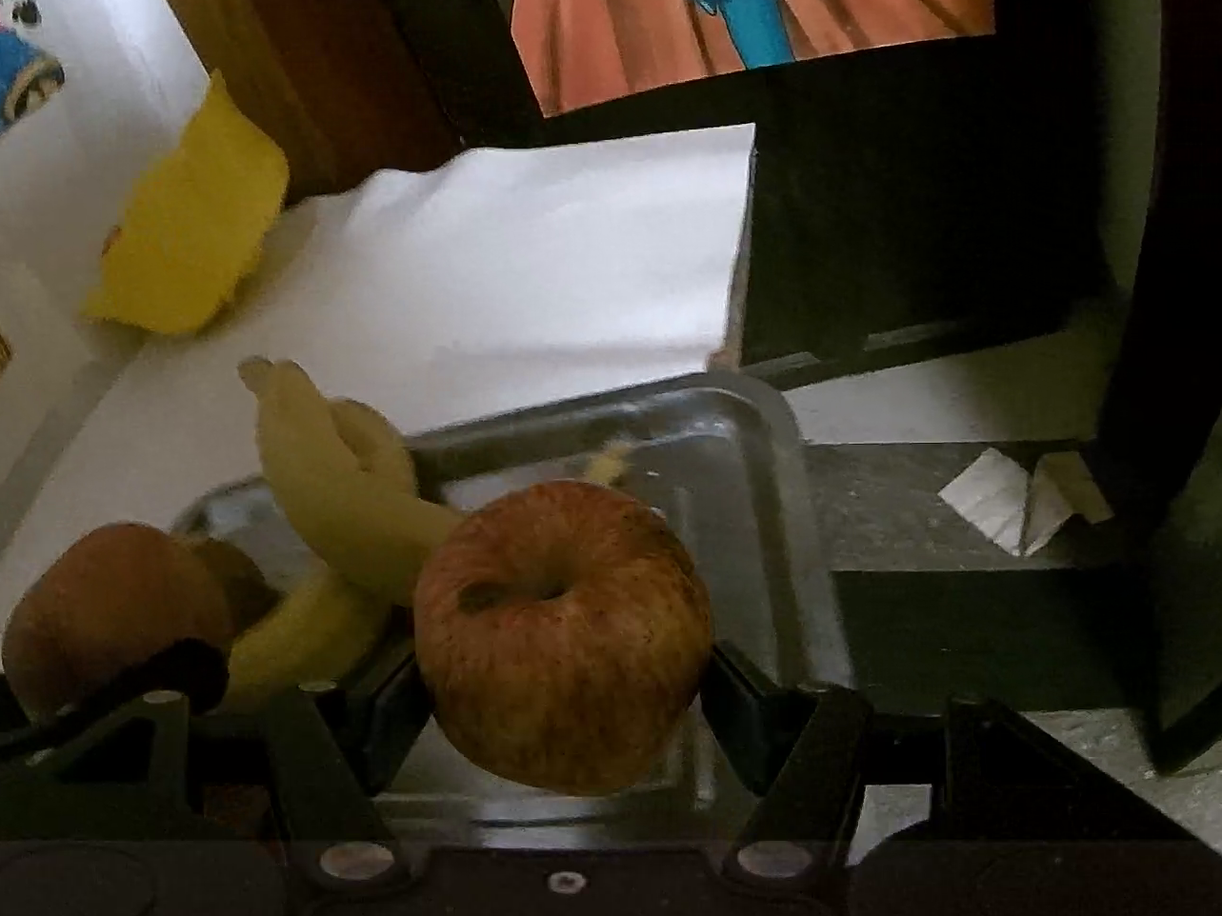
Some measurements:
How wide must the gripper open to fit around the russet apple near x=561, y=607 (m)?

Roughly 0.053 m.

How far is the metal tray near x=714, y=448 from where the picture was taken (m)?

About 0.259 m from the camera.

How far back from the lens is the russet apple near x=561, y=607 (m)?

The camera is 0.115 m from the russet apple near x=561, y=607.

